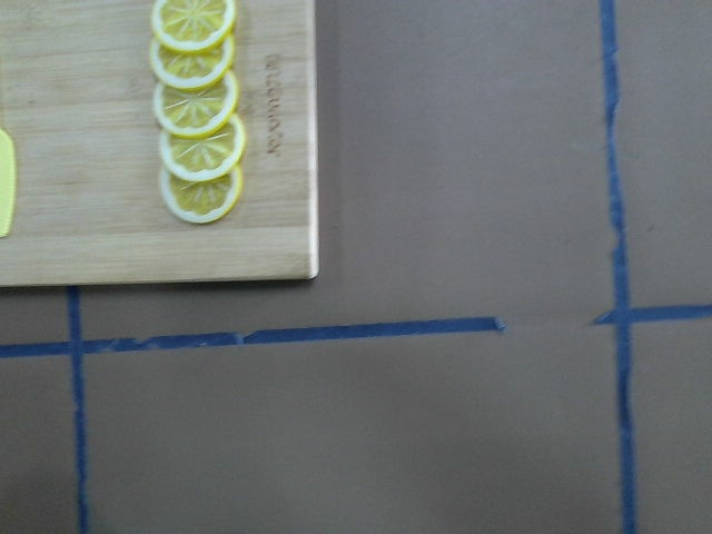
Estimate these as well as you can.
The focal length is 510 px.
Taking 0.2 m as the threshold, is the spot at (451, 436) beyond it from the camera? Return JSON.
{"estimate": true}
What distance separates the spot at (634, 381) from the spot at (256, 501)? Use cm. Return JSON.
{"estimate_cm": 27.8}
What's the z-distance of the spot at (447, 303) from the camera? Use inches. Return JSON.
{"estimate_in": 14.1}
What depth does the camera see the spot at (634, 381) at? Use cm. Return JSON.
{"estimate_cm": 34.6}
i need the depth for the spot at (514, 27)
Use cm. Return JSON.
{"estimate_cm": 35.0}
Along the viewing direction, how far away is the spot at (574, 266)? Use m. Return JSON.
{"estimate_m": 0.349}
